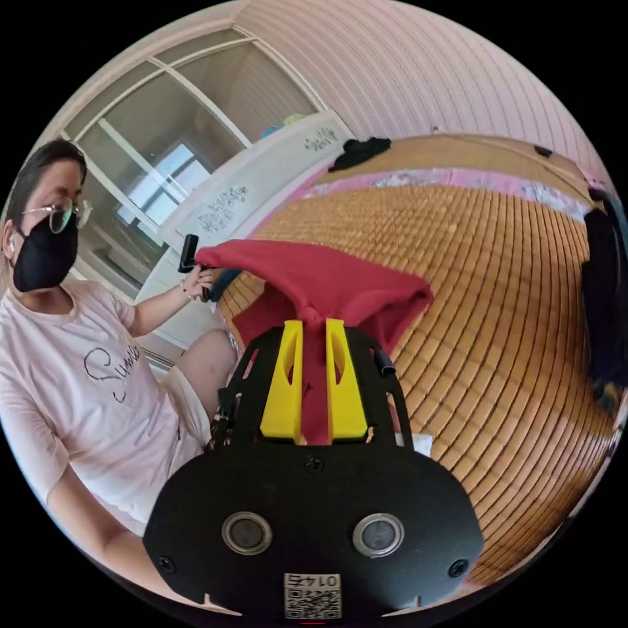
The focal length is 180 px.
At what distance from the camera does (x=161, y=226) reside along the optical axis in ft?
2.79

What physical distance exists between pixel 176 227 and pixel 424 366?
143.8 cm

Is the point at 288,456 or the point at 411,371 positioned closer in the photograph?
the point at 288,456

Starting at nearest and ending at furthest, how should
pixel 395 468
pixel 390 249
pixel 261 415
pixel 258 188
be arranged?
1. pixel 395 468
2. pixel 261 415
3. pixel 390 249
4. pixel 258 188

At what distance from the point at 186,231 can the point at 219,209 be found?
268 mm

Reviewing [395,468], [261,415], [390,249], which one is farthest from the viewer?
[390,249]

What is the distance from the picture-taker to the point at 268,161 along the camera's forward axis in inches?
39.58

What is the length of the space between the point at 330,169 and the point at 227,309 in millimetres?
1259

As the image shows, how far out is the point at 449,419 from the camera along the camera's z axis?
0.585 ft

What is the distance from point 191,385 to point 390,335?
1.772 feet

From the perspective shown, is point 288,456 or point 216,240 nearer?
point 288,456

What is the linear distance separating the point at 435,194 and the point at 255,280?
2.306 feet

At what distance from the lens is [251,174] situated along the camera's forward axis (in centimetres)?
99.8

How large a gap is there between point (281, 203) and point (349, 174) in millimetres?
550

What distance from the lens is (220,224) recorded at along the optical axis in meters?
1.06

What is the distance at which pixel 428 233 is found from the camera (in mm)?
359

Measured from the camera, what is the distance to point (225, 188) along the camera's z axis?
3.153 ft

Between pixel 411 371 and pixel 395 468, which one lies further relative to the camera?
pixel 411 371

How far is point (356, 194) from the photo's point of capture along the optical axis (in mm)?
678

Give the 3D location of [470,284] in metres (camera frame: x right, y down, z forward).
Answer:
(0.273, -0.064, 0.252)

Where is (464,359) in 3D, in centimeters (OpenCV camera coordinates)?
(21.0, 5.5, 20.3)

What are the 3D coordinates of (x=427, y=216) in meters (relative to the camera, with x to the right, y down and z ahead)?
(0.298, -0.276, 0.387)

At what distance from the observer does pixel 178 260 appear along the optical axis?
105.4 centimetres
